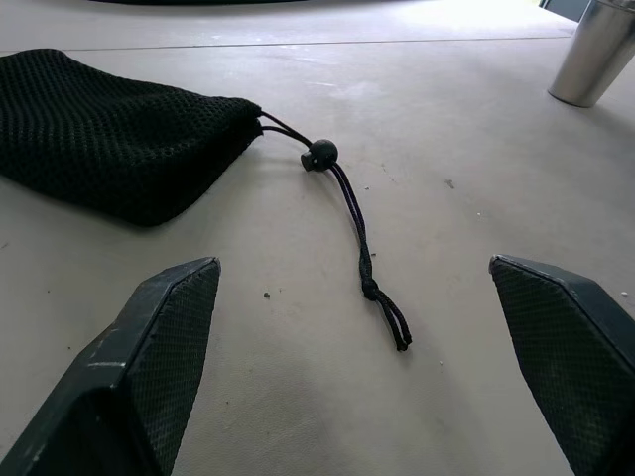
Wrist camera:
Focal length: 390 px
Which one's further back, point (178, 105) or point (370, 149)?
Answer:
Point (370, 149)
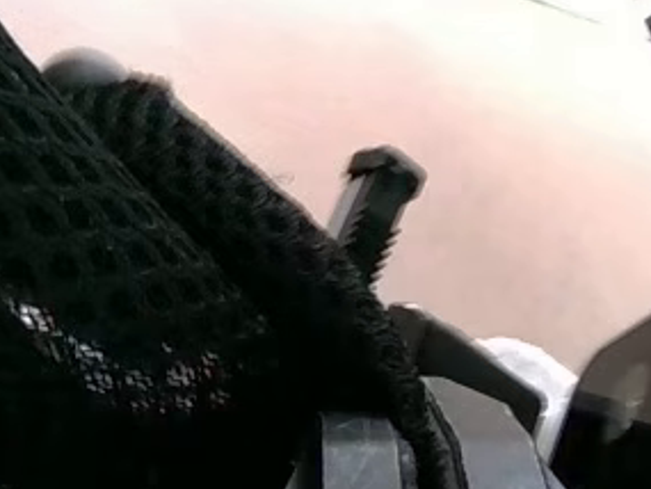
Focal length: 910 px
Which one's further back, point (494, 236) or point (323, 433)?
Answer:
Point (494, 236)
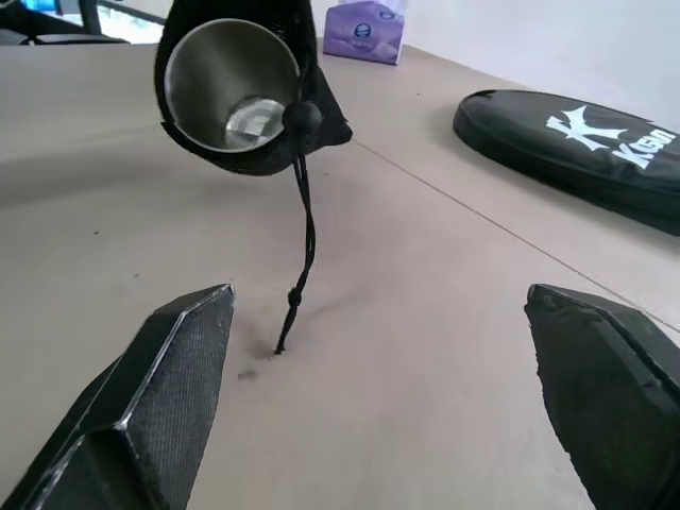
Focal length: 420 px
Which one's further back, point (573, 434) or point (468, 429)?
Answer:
Point (468, 429)
